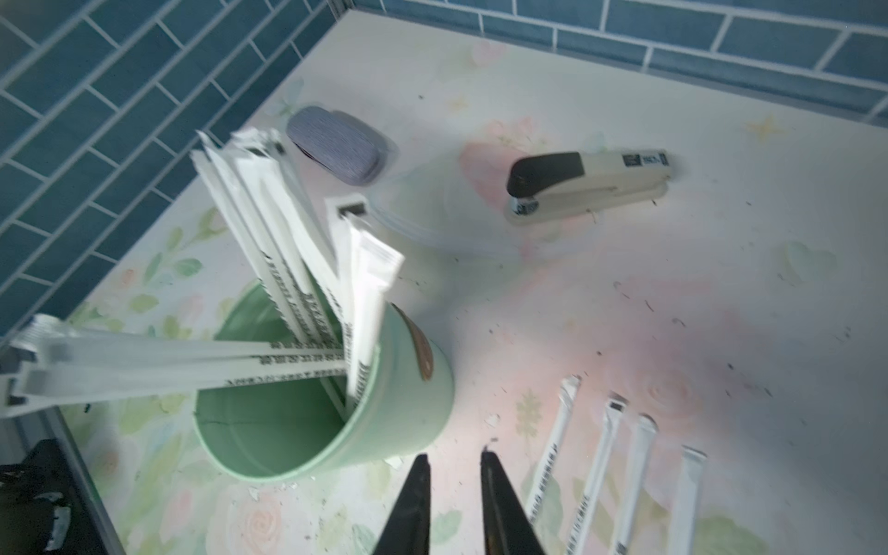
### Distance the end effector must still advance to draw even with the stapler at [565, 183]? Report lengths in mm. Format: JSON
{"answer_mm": 237}

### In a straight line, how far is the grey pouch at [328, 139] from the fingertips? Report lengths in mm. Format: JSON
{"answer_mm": 411}

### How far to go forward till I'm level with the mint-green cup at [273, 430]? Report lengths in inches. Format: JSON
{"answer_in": 2.8}

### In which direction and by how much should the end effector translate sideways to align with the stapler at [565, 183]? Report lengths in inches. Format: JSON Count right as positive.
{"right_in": 4.2}

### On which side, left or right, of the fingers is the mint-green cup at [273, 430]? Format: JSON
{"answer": "left"}

